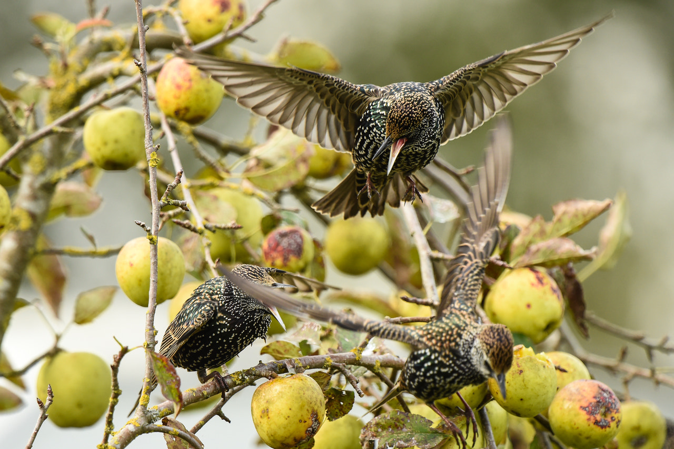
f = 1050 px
Operator: 20 inches — is the flying starling at [385, 115] closer than that to the camera? (Y/N)
Robot: N
Operator: Please tell me the depth of the small unripe apple at [526, 303] as seen from the camera. Reply in plain English.
Robot: Roughly 34.6 inches.
Operator: Measured from the camera, is the point at [493, 370] farther than the point at [413, 140]? (Y/N)
Robot: N
